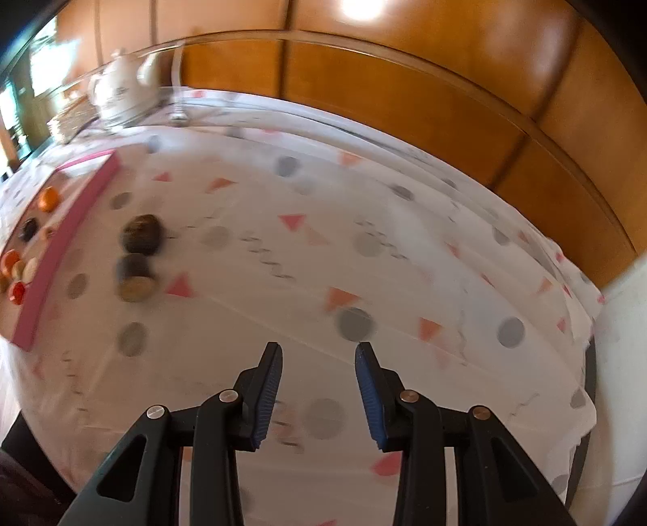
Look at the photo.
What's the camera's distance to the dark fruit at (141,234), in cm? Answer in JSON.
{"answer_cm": 18.5}
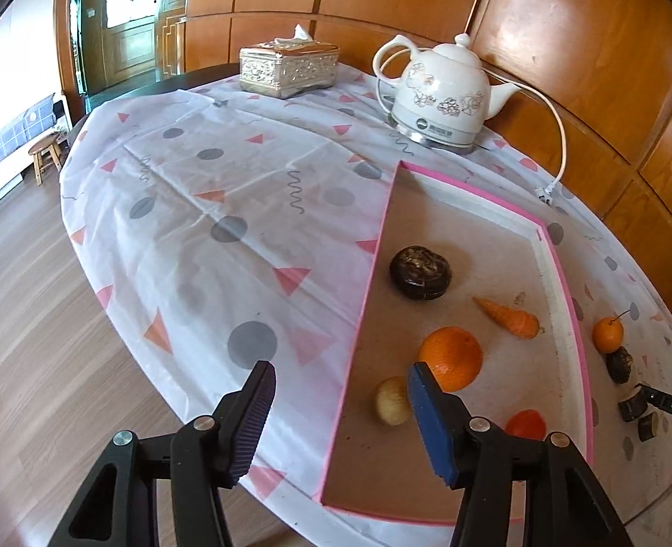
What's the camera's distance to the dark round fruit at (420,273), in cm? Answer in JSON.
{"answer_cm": 19.2}
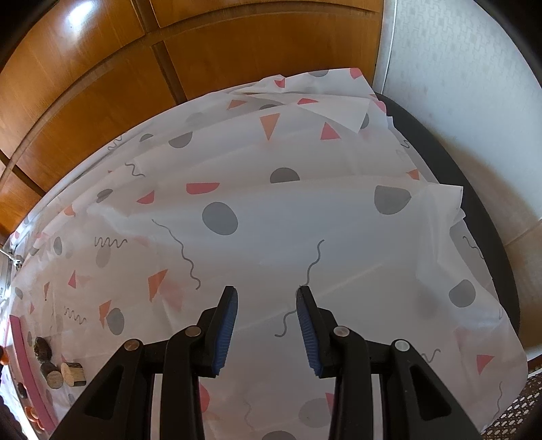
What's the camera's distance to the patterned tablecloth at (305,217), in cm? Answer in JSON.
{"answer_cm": 15.5}
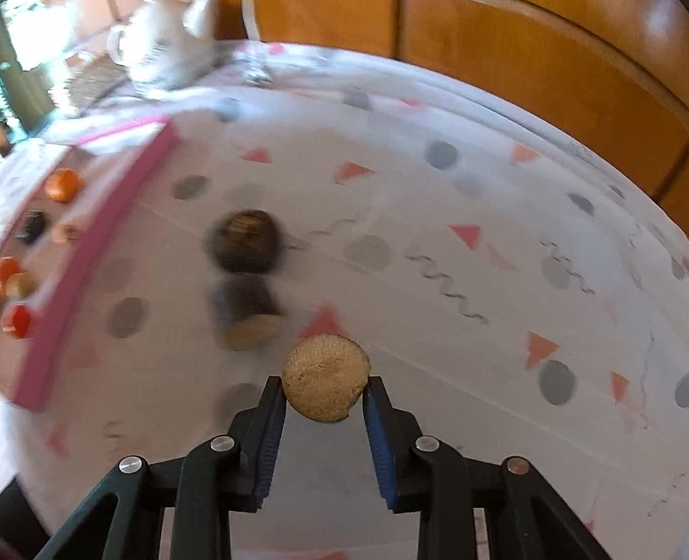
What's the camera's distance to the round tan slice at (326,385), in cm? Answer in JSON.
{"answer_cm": 10.8}
